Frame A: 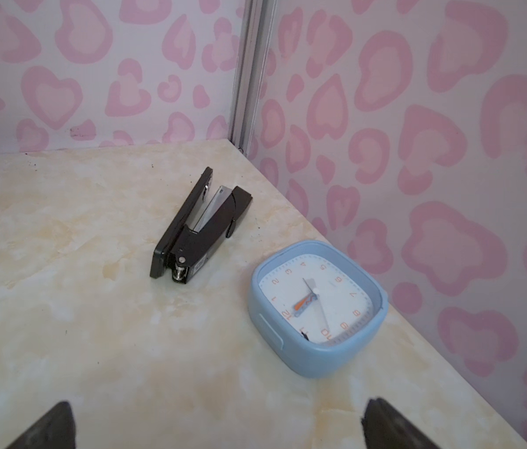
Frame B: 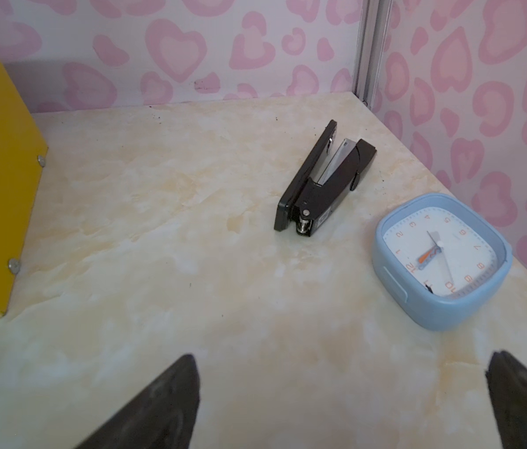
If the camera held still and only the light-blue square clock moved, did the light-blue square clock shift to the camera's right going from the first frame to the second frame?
yes
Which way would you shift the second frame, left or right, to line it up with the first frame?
left
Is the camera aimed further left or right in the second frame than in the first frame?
left
